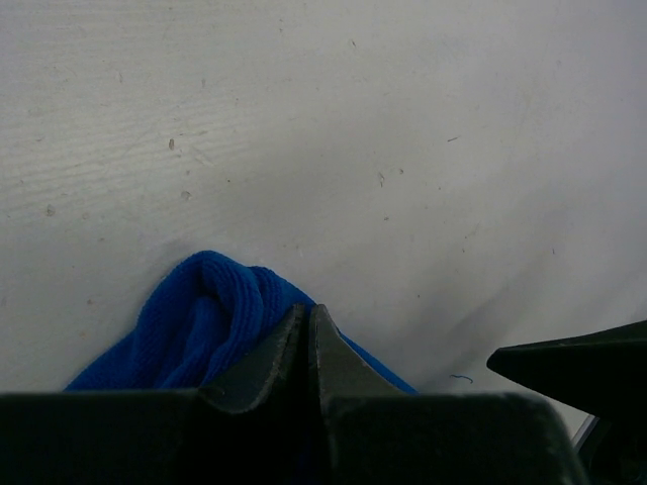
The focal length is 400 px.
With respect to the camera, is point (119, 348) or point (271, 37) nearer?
point (119, 348)

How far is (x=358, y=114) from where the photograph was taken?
0.622 feet

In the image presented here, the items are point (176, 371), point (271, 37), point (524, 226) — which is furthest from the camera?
point (524, 226)

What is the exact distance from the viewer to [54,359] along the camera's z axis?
12.2 cm

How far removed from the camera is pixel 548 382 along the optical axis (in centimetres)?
18.4

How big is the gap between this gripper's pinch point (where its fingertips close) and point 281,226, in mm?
40

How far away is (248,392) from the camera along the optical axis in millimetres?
72

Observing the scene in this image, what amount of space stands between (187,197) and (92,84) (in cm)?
4.6

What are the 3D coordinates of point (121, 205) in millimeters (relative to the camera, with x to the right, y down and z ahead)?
(-70, -14, 132)

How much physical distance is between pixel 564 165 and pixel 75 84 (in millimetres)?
325

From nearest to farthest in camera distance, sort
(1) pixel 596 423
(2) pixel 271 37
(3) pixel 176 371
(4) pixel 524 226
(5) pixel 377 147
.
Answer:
(3) pixel 176 371 → (2) pixel 271 37 → (5) pixel 377 147 → (4) pixel 524 226 → (1) pixel 596 423

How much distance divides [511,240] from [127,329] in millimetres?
237

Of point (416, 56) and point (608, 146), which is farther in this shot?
point (608, 146)

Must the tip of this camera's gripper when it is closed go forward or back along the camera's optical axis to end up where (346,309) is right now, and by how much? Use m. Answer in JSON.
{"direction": "forward", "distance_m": 0.040}

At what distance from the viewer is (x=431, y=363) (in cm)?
22.4

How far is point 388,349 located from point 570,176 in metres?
0.226

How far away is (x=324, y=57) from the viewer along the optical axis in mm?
177

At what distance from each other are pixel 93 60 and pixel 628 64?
460mm

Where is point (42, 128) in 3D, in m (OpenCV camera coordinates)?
(-0.088, -0.036, 0.119)

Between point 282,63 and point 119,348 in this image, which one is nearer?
point 119,348

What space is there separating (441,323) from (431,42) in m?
0.159

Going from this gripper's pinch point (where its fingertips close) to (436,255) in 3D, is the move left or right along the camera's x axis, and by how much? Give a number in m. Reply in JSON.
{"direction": "right", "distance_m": 0.069}

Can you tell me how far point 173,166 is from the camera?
142 millimetres

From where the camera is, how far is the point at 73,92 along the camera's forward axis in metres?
0.123

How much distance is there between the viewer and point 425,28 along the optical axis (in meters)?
0.215

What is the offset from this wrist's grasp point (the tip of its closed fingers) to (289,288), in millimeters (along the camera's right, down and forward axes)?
(-8, -8, 7)

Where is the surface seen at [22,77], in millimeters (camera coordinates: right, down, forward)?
(-92, -50, 116)
